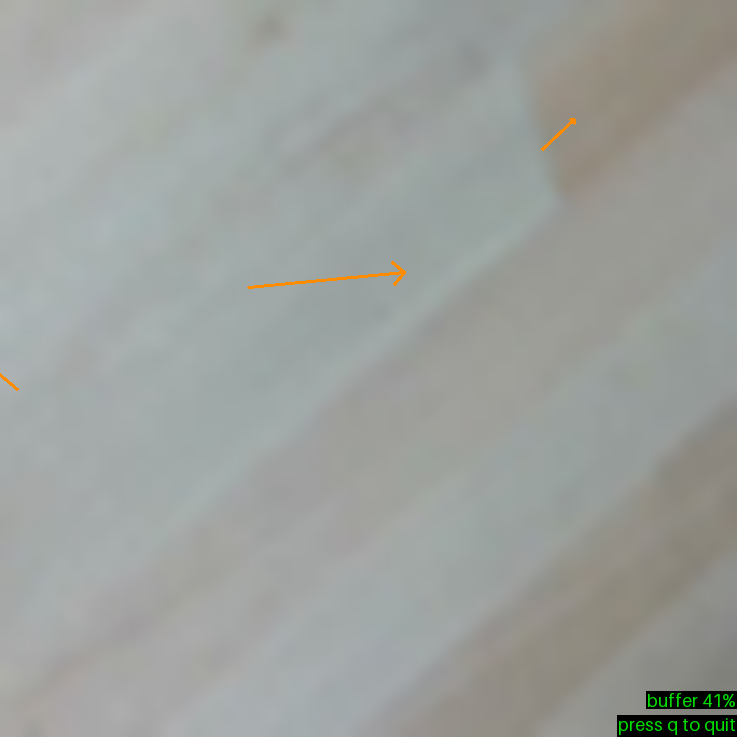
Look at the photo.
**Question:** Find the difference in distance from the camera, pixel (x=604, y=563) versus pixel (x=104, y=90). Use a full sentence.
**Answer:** Pixel (x=604, y=563) is more remote from the camera than pixel (x=104, y=90) by 85 mm.

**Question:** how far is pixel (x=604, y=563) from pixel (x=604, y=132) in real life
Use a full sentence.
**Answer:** The estimated distance from pixel (x=604, y=563) to pixel (x=604, y=132) is 96 mm.

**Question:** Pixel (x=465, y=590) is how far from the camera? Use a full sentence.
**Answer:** The distance from the camera to pixel (x=465, y=590) is 461 mm.

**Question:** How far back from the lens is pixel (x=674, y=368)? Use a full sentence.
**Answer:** Pixel (x=674, y=368) is at a depth of 460 mm.

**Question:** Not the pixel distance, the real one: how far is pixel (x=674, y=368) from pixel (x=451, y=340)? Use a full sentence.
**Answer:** The 3D distance between pixel (x=674, y=368) and pixel (x=451, y=340) comes to 66 mm.

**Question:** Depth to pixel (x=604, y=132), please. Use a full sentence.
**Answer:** The distance between the camera and pixel (x=604, y=132) comes out to 430 mm.

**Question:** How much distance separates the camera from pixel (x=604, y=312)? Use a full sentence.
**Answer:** Pixel (x=604, y=312) lies at roughly 448 mm from the camera.

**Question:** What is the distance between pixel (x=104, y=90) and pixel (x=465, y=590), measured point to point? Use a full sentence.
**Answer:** distance from pixel (x=104, y=90) to pixel (x=465, y=590) is roughly 145 mm

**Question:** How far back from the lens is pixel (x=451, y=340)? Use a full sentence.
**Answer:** Measured from the camera, pixel (x=451, y=340) is 436 mm away.

